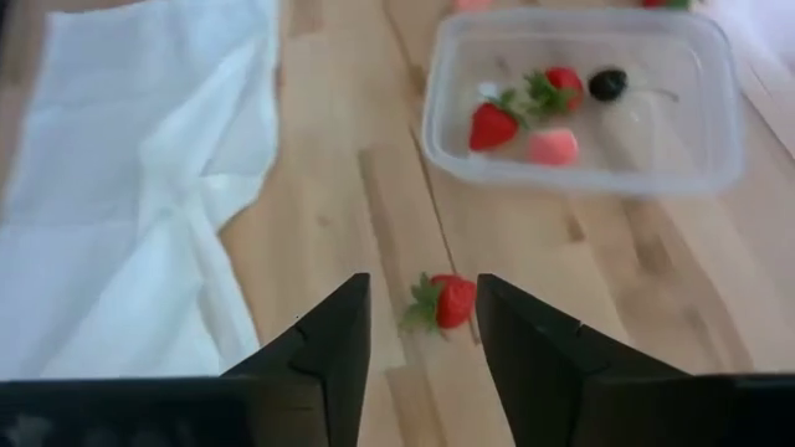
What distance separates the dark berry seen at <608, 85> from the camera?
a: 17.7 centimetres
b: 41.9 centimetres
c: 27.3 centimetres
d: 11.6 centimetres
Answer: c
Would the dark berry seen at <608, 85> go between two walls 1 centimetre apart?
a: No
b: Yes
Answer: a
Any idea how far the strawberry seen at <449, 299> is from the dark berry seen at <608, 85>?
a: 48.4 centimetres
b: 18.4 centimetres
c: 78.7 centimetres
d: 29.8 centimetres
Answer: b
